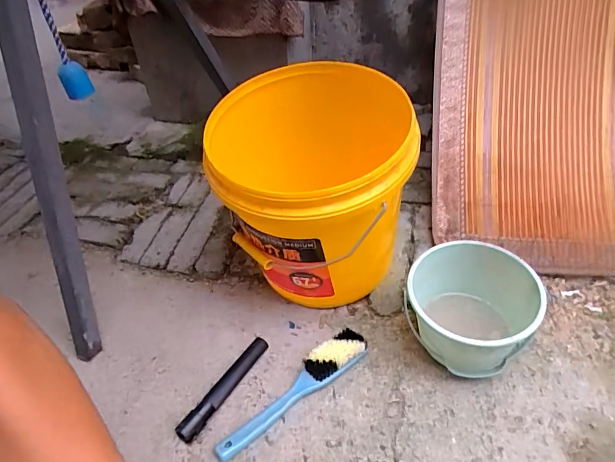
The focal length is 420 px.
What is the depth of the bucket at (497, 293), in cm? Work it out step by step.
Edges: (404, 307), (547, 307)
Real size: about 18.2 cm
Size in the image = 547 - 404 = 143 px
Distance from the camera = focal length * real size / size in the image = 420 * 18.2 / 143 = 53.5 cm
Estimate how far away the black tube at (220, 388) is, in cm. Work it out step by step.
Edges: (266, 341), (179, 438)
Real size: about 16.8 cm
Size in the image = sqrt((266 - 179)^2 + (438 - 341)^2) = 130 px
Distance from the camera = focal length * real size / size in the image = 420 * 16.8 / 130 = 54.3 cm
